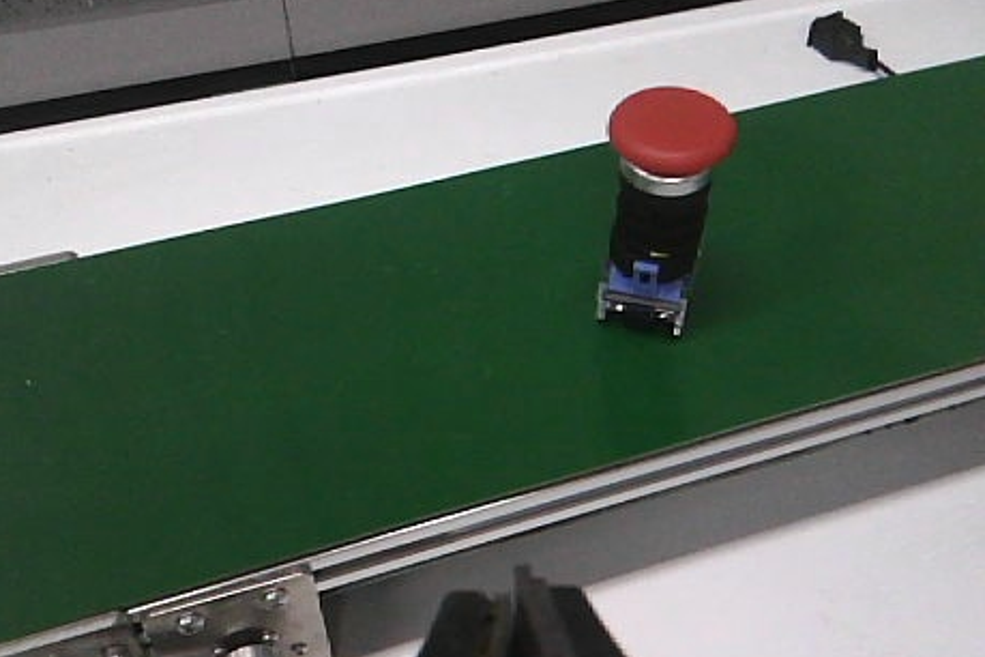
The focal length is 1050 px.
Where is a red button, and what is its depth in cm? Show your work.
Location: (670, 132)
Edges: (608, 133), (734, 133)
Apparent size = 734 - 608 = 126 px
Actual size ≈ 3.5 cm
Distance from the camera = focal length × actual size / apparent size = 1050 × 3.5 / 126 = 29.2 cm
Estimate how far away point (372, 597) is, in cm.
37.9
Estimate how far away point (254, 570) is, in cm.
30.8
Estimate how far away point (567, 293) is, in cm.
37.4
